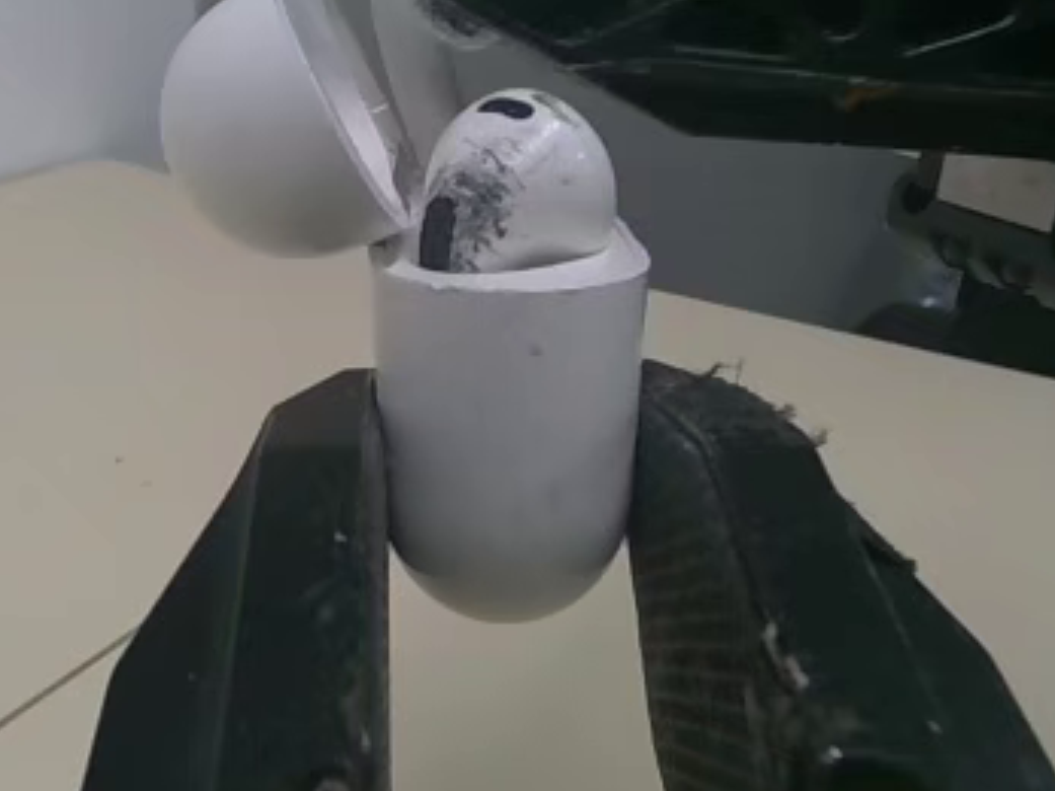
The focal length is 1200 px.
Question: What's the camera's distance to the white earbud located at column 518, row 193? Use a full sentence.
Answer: The white earbud located at column 518, row 193 sits 8.0 centimeters from the camera.

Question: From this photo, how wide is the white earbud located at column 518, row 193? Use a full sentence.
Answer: To grasp the white earbud located at column 518, row 193, the gripper must open about 1.3 centimeters.

